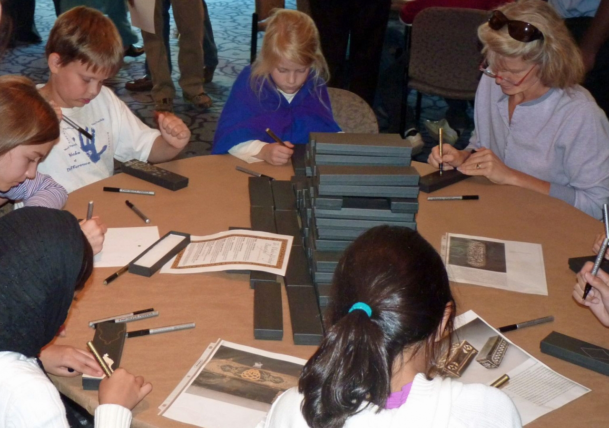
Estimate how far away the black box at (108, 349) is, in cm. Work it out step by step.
Endpoints: (113, 321), (96, 390)
Actual size ≈ 14.6 cm
Size in the image = sqrt((113 - 96)^2 + (390 - 321)^2) = 71 px
Focal length ≈ 620 px
Distance = focal length * actual size / size in the image = 620 * 14.6 / 71 = 127.5 cm
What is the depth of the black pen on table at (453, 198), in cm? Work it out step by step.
Endpoints: (427, 199), (479, 197)
Actual size ≈ 16.5 cm
Size in the image = sqrt((479 - 427)^2 + (199 - 197)^2) = 52 px
Distance = focal length * actual size / size in the image = 620 * 16.5 / 52 = 196.7 cm
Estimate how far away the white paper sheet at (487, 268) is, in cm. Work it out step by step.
Endpoints: (441, 257), (544, 270)
Actual size ≈ 27.6 cm
Size in the image = sqrt((544 - 441)^2 + (270 - 257)^2) = 104 px
Distance = focal length * actual size / size in the image = 620 * 27.6 / 104 = 164.5 cm
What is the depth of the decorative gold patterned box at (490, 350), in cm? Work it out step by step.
Endpoints: (503, 337), (483, 366)
Actual size ≈ 7.4 cm
Size in the image = sqrt((503 - 483)^2 + (366 - 337)^2) = 35 px
Distance = focal length * actual size / size in the image = 620 * 7.4 / 35 = 131.1 cm
